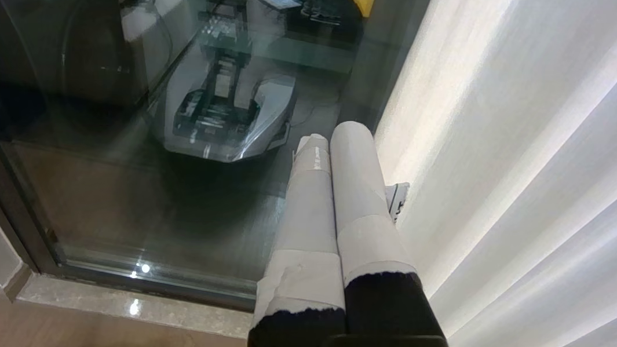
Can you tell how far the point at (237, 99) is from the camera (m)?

0.642

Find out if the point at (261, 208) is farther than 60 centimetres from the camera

Yes.

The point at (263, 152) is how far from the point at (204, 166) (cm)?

13.8

